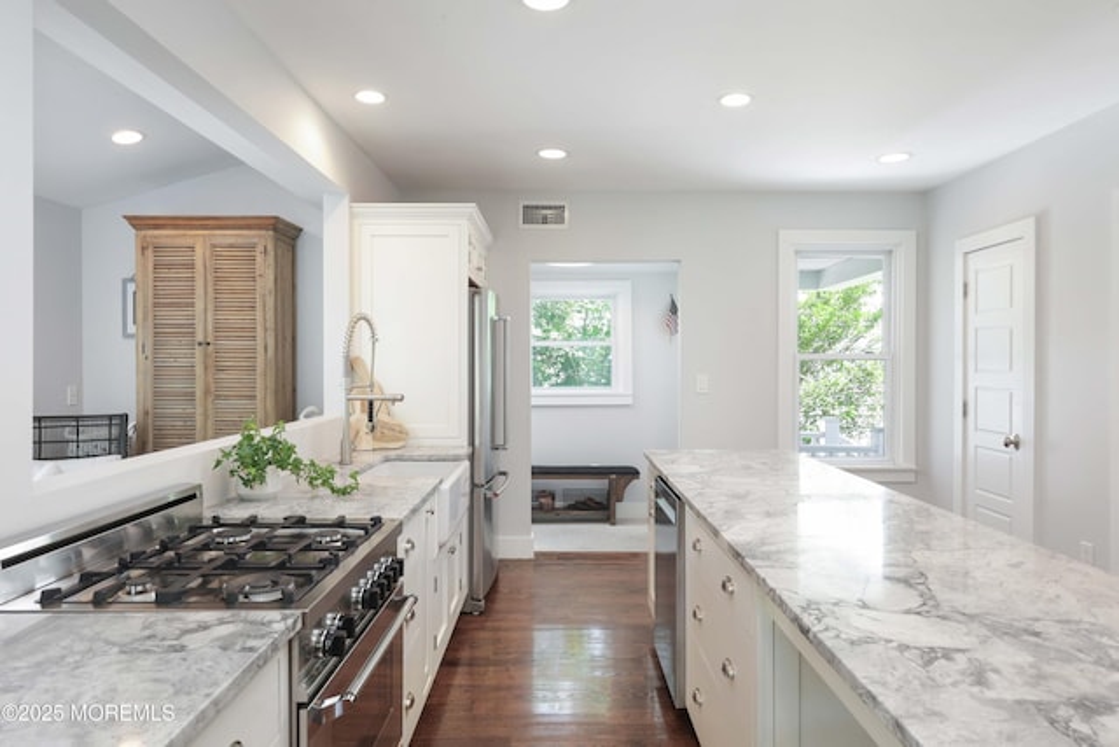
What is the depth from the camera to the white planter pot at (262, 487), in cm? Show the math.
Edges: (236, 493), (282, 480)
True span across the view ≈ 15.3 cm
Apparent span = √((282 - 236)² + (493 - 480)²) = 48 px
Focal length ≈ 670 px
Depth = focal length · true span / apparent span = 670 · 15.3 / 48 = 213.6 cm
